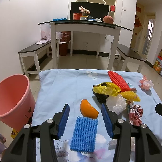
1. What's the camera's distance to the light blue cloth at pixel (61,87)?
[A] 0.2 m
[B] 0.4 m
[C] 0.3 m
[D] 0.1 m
C
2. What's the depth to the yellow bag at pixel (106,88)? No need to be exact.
0.2 m.
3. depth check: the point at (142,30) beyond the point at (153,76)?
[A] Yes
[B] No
A
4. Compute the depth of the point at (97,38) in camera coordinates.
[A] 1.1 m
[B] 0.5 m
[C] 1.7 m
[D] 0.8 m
C
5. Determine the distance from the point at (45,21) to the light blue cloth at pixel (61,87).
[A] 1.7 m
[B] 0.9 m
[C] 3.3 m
A
